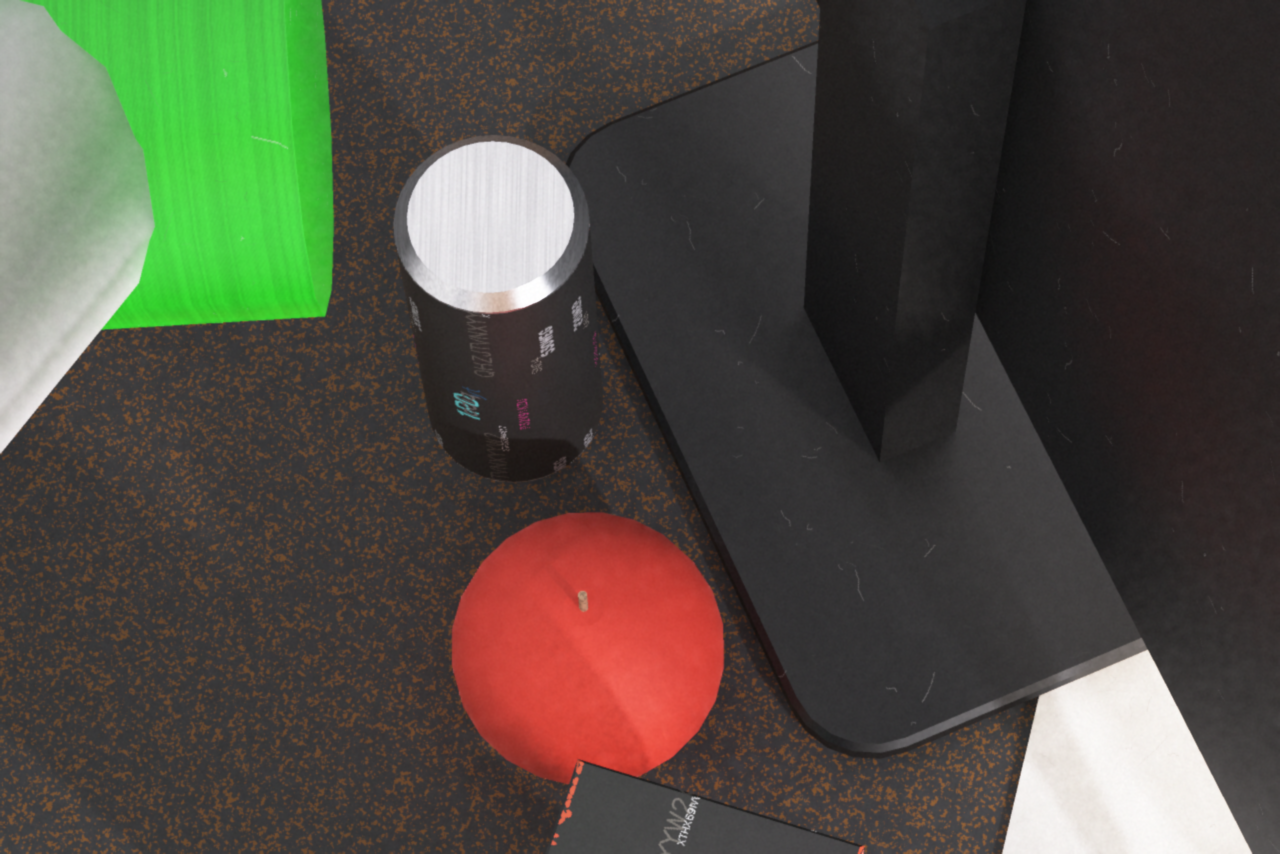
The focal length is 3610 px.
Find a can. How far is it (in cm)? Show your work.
Location: (502, 305)
Edges: (409, 316), (595, 301)
Span in pixels = sqrt((595 - 409)**2 + (316 - 301)**2) = 187 px
Physical span ~ 5.2 cm
Depth = focal length * physical span / span in pixels = 3610 * 5.2 / 187 = 100.4 cm
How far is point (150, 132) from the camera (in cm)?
66.7
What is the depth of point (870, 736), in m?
1.042
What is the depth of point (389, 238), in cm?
111.9
